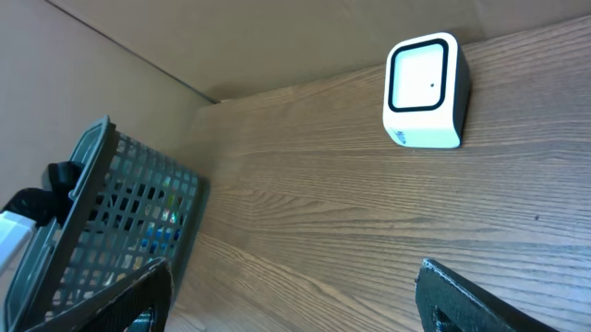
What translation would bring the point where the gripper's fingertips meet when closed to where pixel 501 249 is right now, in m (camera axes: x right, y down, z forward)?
(0.216, 0.053, 0.212)

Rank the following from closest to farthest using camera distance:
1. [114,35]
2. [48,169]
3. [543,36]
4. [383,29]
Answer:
1. [543,36]
2. [383,29]
3. [48,169]
4. [114,35]

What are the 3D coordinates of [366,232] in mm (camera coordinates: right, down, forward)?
(103, 96, 422)

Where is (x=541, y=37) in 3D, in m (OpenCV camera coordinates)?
(0.299, -0.153, 0.356)

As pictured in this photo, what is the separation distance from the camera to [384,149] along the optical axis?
451mm

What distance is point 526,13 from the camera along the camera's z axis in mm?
352

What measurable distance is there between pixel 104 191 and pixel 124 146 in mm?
97

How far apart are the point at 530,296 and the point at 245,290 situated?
42.3cm

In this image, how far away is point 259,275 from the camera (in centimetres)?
53.4

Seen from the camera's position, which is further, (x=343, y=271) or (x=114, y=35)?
(x=114, y=35)

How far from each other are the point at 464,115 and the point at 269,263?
0.38 m

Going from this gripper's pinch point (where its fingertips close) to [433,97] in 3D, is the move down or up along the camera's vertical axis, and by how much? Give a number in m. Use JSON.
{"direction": "up", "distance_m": 0.114}

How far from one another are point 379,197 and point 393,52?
198 millimetres

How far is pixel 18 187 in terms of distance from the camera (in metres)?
0.75

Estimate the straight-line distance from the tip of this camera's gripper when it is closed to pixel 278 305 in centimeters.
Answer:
43.2

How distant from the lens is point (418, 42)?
364 millimetres

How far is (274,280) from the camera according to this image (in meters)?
0.51

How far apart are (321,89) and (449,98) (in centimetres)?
30.4

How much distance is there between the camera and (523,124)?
0.34 metres

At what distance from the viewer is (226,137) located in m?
0.81

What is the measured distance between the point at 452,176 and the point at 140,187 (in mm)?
581

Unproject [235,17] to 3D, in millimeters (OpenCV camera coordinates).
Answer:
(-106, -270, 545)

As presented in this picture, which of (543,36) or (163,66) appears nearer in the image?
(543,36)

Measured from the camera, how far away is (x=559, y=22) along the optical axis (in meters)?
0.35

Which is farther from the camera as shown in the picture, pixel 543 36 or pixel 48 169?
pixel 48 169

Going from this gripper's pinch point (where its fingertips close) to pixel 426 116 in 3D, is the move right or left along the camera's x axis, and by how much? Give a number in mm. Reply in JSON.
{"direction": "right", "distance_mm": 159}

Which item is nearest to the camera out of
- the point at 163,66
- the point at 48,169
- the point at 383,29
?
the point at 383,29
